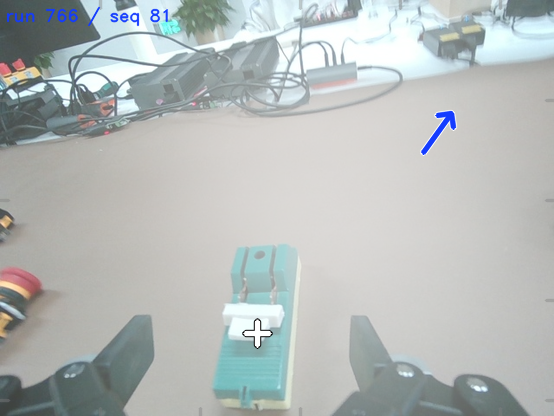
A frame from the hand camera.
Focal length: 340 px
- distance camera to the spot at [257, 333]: 8.0 inches
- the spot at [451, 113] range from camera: 17.7 inches
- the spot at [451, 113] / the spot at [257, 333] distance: 16.0 inches
